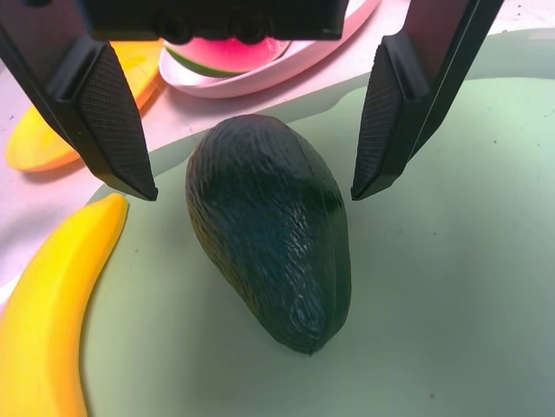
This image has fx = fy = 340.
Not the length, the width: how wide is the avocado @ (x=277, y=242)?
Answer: 5.4 centimeters.
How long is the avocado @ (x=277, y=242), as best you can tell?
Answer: 8.8 centimeters.
